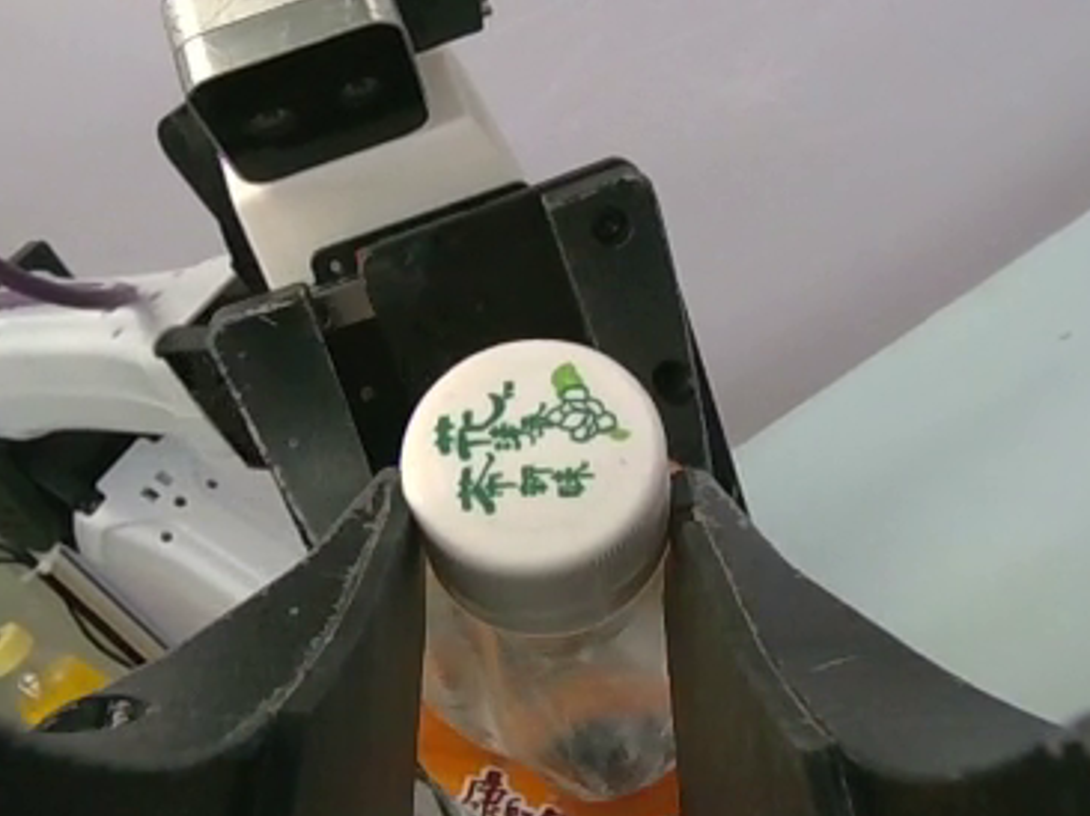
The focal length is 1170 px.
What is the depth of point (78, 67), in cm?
71.4
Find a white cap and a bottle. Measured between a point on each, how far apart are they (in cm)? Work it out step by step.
White cap: pixel (534, 466), depth ≈ 12.7 cm
Bottle: pixel (46, 680), depth ≈ 74.5 cm
Gap in the image plane ≈ 38.0 cm
Depth gap = 74.5 - 12.7 = 61.8 cm
Total distance = √(gap in the image plane² + depth gap²) = √(38.0² + 61.8²) = 72.5 cm
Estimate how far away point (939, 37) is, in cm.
82.7
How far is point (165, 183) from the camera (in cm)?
74.9
